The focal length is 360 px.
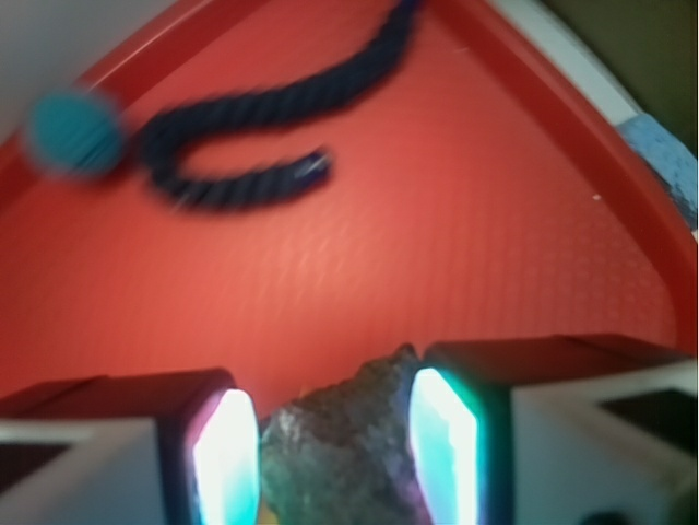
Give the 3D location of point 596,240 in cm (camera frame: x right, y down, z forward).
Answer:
(12.7, -1.3, 16.5)

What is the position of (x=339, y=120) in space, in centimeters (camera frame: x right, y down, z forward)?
(0.3, -7.1, 17.4)

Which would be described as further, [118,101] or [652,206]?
[118,101]

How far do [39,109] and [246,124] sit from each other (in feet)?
0.311

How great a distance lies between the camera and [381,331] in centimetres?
16.5

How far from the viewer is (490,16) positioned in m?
0.159

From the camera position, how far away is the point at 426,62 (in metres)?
0.175

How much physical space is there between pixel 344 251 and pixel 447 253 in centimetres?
4.8

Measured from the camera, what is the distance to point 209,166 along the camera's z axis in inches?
6.84

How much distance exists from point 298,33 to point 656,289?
0.722 feet

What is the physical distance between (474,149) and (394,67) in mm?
56

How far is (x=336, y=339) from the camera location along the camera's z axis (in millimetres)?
166

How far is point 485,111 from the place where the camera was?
0.172 metres

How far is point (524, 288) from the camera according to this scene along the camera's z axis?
0.541 ft

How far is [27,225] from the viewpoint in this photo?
6.85 inches

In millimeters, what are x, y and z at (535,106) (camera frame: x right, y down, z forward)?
(98, -77, 166)

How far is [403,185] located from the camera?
0.558 feet

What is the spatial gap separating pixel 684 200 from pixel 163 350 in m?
0.264

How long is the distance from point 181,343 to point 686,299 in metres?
0.243
